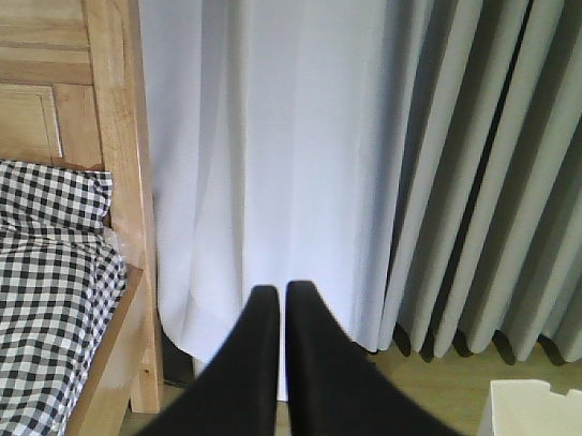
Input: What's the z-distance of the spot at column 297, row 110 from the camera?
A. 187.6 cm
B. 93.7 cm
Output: B
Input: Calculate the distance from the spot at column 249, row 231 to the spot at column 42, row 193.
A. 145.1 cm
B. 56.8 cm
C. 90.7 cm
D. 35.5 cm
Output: D
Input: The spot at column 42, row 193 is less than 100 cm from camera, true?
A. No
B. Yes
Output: B
